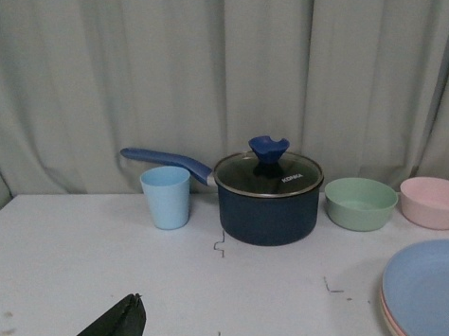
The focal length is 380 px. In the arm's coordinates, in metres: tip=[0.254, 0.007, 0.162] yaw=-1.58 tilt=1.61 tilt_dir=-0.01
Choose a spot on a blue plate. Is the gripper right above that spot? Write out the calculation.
Blue plate: pixel (427, 274)
Spot straight below the gripper: below the picture
Gap right in the picture ≈ 0.220 m
Gap up in the picture ≈ 0.320 m
Picture right, in the arm's axes = (cos(yaw), sin(yaw)) = (cos(-1.58), sin(-1.58)) = (-0.009, -1.000)
Picture up, in the arm's axes = (-sin(yaw), cos(yaw)) = (1.000, -0.009)
Move = gap right * picture right + gap up * picture up = 0.220 * (-0.009, -1.000) + 0.320 * (1.000, -0.009) = (0.318, -0.223) m
Goal = tip + move = (0.254, 0.007) + (0.318, -0.223) = (0.572, -0.216) m
Distance to move = sqrt(0.318^2 + (-0.223)^2) = 0.388 m
Lined up (within 0.02 m)? 0.388 >= 0.02, so no
